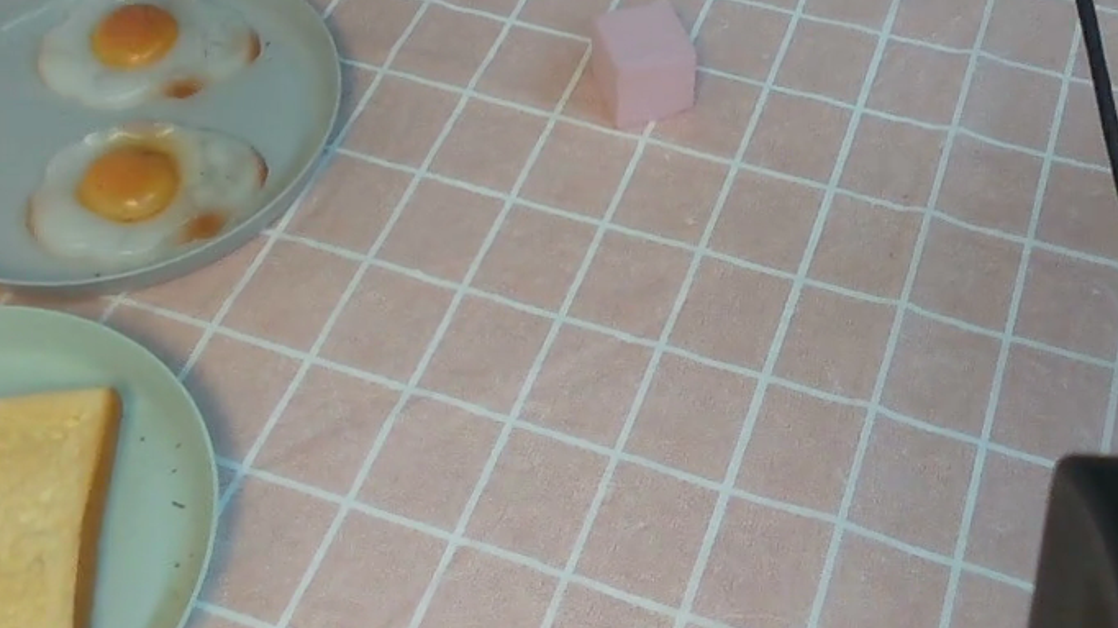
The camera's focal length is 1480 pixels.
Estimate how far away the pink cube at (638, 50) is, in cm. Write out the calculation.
True size ≈ 5.2 cm
Endpoints: (624, 8), (661, 118)
Size in the image = sqrt((661 - 624)^2 + (118 - 8)^2) = 116 px
Depth = focal length * true size / size in the image = 1480 * 5.2 / 116 = 66.3 cm
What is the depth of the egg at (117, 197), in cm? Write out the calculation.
True size ≈ 9.5 cm
Endpoints: (28, 223), (260, 157)
Size in the image = sqrt((260 - 28)^2 + (223 - 157)^2) = 241 px
Depth = focal length * true size / size in the image = 1480 * 9.5 / 241 = 58.3 cm
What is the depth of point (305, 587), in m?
0.497
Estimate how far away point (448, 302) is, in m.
0.580
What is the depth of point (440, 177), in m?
0.625
